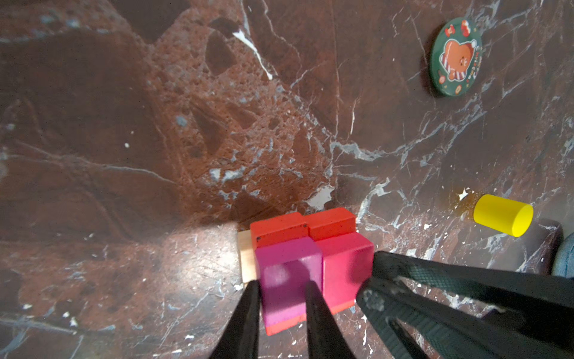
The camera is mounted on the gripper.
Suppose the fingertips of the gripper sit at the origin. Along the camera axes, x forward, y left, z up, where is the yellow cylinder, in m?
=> (0.092, -0.203, 0.020)
